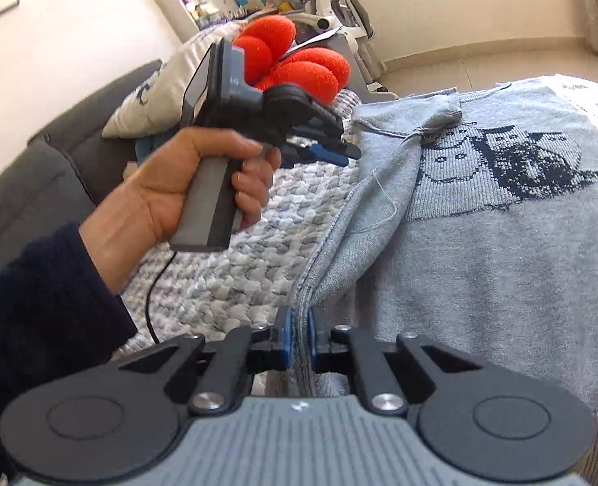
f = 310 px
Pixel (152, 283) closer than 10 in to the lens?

No

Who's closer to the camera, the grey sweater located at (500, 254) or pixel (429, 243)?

grey sweater located at (500, 254)

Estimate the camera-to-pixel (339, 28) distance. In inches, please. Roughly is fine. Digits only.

29

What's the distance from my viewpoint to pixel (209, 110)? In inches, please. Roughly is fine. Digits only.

8

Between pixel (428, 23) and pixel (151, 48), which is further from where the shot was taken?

pixel (428, 23)

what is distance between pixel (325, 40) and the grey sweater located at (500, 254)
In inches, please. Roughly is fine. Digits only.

31

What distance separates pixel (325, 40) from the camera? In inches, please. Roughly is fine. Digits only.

28

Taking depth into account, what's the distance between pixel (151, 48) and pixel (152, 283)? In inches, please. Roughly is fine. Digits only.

49

